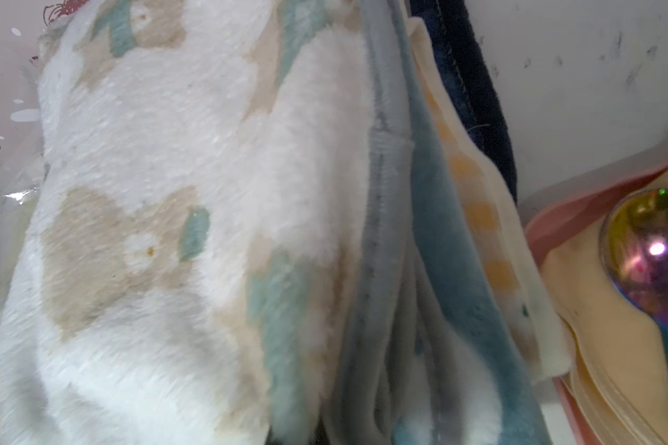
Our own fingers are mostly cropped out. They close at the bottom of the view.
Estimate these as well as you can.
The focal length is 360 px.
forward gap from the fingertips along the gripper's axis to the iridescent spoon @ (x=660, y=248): 7.0 centimeters
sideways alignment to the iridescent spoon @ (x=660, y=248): right 15.7 centimeters
